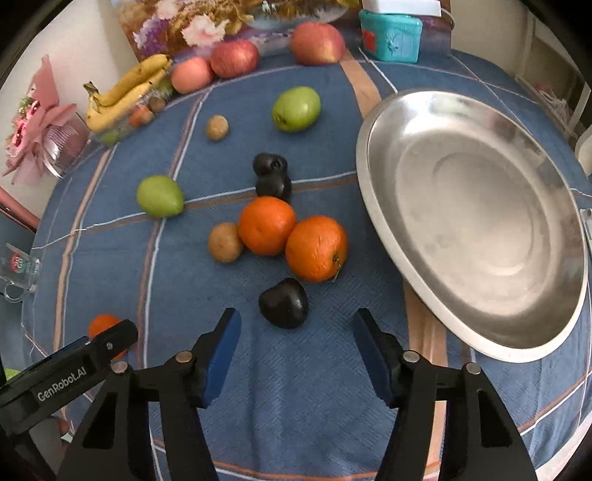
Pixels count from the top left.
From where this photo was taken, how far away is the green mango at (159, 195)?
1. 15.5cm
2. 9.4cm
1
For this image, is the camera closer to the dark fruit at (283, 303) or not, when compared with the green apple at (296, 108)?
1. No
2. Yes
2
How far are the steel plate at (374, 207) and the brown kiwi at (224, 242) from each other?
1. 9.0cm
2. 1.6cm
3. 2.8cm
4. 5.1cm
1
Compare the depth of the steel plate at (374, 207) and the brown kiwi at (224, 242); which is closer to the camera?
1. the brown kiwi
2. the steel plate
2
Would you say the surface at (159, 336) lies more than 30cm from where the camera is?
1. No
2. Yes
1
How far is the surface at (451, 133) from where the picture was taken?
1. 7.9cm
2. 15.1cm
2
